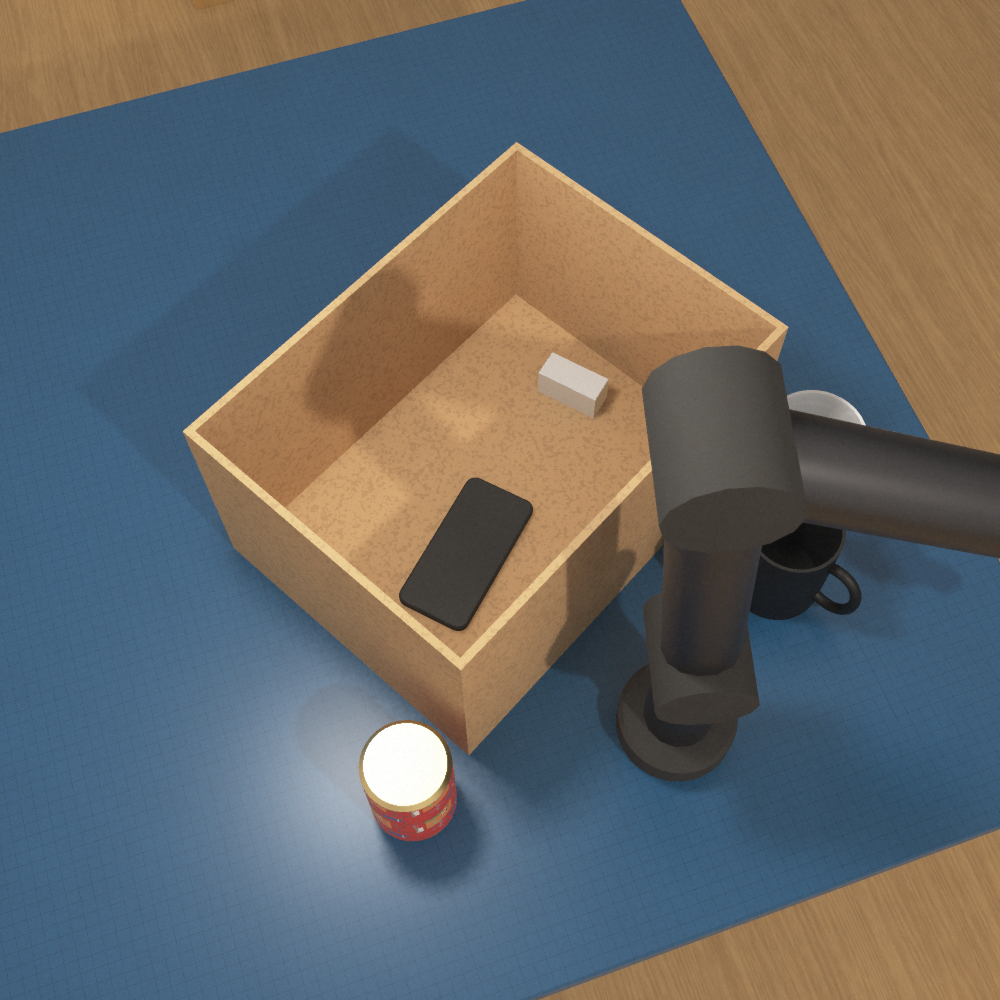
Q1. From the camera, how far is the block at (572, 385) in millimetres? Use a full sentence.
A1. From the look of it, the block at (572, 385) is 1276 mm from the camera.

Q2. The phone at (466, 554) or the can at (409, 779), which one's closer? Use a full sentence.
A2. Between the can at (409, 779) and the phone at (466, 554), the one closer to the camera is the can.

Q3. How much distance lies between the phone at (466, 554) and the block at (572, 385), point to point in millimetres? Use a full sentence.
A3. A string stretched from the phone at (466, 554) to the block at (572, 385) would measure 198 mm.

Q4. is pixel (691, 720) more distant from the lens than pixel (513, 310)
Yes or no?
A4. No

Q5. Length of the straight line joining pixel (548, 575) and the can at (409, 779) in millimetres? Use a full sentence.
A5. Measured in 3D, the distance from pixel (548, 575) to the can at (409, 779) is 198 mm.

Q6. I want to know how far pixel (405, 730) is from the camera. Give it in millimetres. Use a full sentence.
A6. From the look of it, pixel (405, 730) is 1046 mm from the camera.

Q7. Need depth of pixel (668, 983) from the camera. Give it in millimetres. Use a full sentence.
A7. Measured from the camera, pixel (668, 983) is 1745 mm away.

